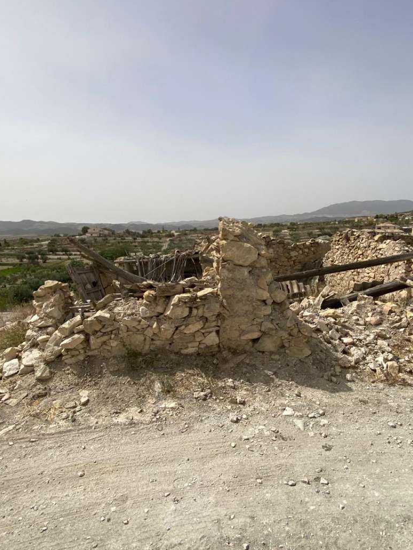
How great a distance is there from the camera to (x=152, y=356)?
5.26 m

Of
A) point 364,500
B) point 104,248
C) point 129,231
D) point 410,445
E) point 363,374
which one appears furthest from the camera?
point 129,231

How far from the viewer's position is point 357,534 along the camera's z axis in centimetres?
263

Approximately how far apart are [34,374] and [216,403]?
3066 millimetres

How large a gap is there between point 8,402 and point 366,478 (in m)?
4.97

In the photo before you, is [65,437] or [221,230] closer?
[65,437]

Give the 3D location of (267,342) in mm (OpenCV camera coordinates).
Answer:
(1095, 1223, 5416)

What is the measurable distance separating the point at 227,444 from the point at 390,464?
1881mm

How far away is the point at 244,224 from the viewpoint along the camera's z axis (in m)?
5.94

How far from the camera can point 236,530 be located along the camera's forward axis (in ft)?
8.80

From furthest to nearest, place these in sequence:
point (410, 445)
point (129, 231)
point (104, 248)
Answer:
point (129, 231)
point (104, 248)
point (410, 445)

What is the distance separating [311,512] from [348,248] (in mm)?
10102

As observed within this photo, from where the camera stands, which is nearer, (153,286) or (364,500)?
(364,500)

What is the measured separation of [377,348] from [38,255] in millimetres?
41562

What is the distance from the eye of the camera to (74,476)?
3.36 m

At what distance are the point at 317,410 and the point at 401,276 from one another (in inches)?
226

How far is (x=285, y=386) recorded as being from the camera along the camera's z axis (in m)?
4.78

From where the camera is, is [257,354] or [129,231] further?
[129,231]

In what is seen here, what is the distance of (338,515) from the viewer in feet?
9.19

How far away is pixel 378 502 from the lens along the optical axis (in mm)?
2922

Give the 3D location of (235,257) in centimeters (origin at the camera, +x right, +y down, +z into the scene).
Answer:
(51, -28, 539)

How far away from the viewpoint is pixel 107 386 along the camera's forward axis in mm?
4746

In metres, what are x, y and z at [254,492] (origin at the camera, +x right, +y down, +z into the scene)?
(0.50, 2.28, 3.06)
